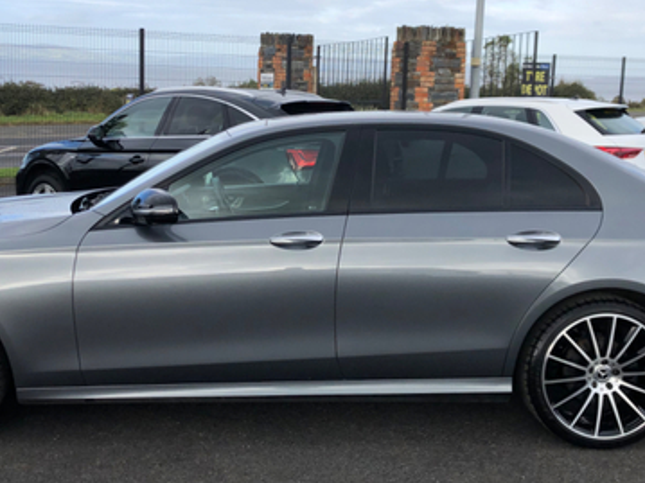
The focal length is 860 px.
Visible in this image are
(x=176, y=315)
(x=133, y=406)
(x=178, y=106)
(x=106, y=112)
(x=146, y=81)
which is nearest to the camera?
(x=176, y=315)

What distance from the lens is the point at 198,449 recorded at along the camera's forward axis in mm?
4039

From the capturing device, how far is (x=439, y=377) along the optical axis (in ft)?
13.3

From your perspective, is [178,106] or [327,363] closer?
[327,363]

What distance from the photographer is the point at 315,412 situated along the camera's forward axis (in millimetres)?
4566

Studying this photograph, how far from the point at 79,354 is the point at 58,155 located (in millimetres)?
6029

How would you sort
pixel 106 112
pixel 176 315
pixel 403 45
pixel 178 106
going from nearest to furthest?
pixel 176 315
pixel 178 106
pixel 403 45
pixel 106 112

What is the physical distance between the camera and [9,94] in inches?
559

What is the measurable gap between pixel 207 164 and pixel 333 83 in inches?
503

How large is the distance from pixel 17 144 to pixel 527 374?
1298cm

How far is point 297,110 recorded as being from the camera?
797 cm

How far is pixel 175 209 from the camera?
153 inches

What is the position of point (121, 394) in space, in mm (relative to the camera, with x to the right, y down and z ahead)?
(-929, 704, 3985)

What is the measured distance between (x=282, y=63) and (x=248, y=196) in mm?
13496

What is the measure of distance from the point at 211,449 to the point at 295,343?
0.65m

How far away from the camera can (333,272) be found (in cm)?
390

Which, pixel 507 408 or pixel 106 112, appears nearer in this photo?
pixel 507 408

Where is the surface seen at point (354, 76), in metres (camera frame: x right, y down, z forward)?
(0.61, -3.15, 16.37)

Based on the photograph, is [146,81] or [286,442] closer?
[286,442]

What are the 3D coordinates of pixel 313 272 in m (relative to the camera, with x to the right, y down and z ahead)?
(-0.04, 0.14, 3.90)

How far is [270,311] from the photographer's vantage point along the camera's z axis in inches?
154

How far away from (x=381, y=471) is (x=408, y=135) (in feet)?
5.14

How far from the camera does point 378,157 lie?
4.13m
